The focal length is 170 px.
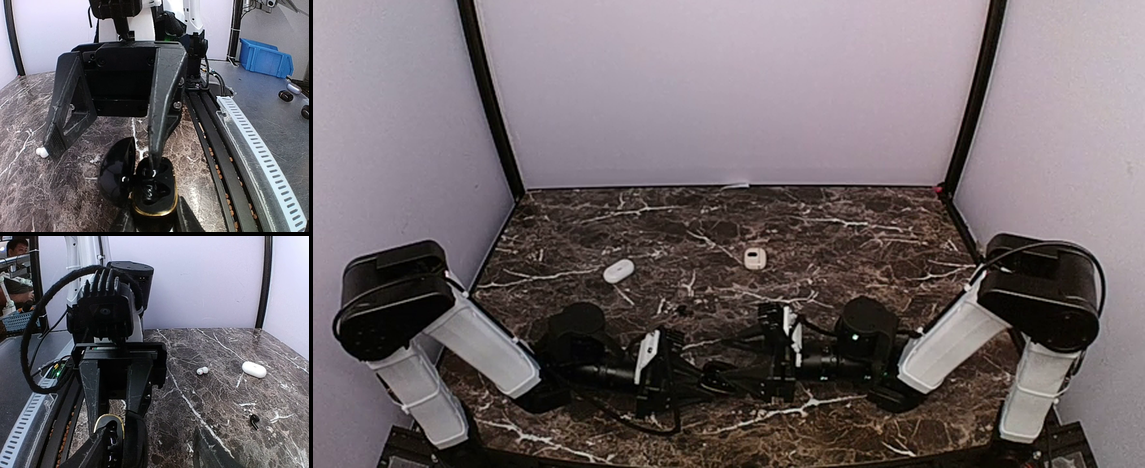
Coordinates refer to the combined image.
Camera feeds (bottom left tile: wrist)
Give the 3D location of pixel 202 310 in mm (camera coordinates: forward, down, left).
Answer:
(671, -181, -226)

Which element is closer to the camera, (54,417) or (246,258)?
(54,417)

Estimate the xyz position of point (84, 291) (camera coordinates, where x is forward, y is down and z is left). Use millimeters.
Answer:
(93, -38, 41)

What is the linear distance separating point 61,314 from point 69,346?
0.695ft

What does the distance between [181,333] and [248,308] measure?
0.392 metres

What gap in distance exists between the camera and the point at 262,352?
0.458m

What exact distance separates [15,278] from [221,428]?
988 millimetres

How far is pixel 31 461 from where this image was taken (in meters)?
0.164

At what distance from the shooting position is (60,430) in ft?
0.747

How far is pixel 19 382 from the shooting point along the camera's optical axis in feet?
1.057

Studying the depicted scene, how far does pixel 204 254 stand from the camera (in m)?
0.561

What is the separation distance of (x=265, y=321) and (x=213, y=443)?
0.836 m

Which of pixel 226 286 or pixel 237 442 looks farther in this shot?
pixel 226 286

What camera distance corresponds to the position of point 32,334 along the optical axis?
62.6 centimetres

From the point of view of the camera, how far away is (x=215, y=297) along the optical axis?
2.127 feet

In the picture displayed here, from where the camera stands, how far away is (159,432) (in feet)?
0.774

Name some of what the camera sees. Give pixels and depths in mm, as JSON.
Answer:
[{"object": "black earbud", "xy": [254, 421], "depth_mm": 230}]
